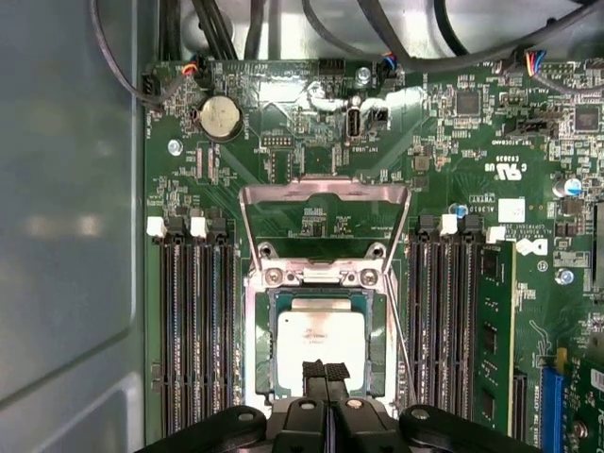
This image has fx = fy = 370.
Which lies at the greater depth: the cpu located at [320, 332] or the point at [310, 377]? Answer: The cpu located at [320, 332].
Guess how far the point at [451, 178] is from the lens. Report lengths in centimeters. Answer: 18.5 centimeters.
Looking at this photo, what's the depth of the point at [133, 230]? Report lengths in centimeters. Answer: 18.3 centimeters.
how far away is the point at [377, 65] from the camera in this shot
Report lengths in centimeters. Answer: 18.1 centimeters.
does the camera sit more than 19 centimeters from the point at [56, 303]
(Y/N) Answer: N.
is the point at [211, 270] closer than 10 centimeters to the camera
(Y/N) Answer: N.
